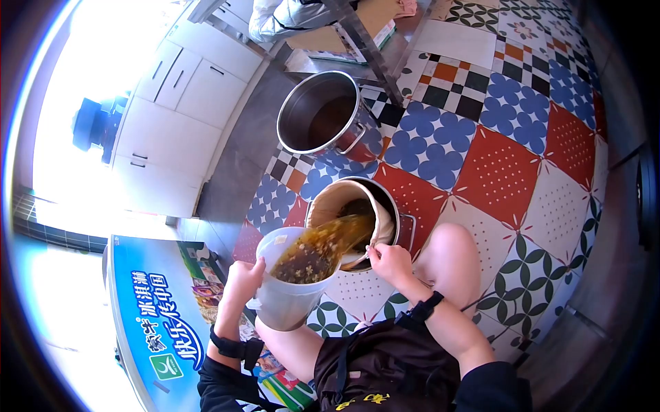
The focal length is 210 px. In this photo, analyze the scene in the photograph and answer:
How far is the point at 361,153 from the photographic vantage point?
83.7 cm

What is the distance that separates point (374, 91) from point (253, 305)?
96.2 centimetres

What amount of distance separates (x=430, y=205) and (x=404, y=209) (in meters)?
0.097

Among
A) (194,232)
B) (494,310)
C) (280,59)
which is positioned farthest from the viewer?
(194,232)

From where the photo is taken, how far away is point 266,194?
1139mm

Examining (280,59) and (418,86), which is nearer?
(418,86)

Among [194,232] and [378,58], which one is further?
[194,232]

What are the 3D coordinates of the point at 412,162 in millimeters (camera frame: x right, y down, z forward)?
(300, -132, 746)

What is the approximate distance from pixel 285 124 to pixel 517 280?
40.16 inches

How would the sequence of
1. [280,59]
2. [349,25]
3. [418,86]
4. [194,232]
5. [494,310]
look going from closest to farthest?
[349,25], [494,310], [418,86], [280,59], [194,232]

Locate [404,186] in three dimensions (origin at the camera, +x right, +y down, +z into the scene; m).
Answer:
(0.264, -0.043, 0.748)

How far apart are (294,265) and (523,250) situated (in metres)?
0.762

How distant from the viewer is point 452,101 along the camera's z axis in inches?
27.17

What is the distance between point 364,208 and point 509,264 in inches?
22.42

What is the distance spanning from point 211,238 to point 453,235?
1.678m

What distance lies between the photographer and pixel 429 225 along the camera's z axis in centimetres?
68.1

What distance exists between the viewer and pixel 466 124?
0.656 metres

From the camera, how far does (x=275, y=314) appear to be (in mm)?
483

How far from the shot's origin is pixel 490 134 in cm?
60.5

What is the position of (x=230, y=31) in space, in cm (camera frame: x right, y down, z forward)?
(-49.3, -80.4, 68.8)

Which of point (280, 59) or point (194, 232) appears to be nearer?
point (280, 59)

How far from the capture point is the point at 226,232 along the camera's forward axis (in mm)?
1314

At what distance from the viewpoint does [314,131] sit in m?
0.824
